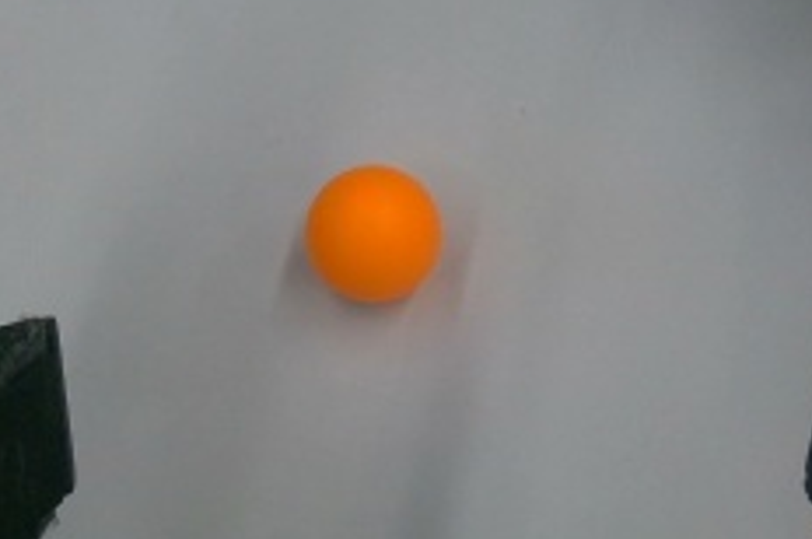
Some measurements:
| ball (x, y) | (376,232) |
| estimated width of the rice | Not in view |
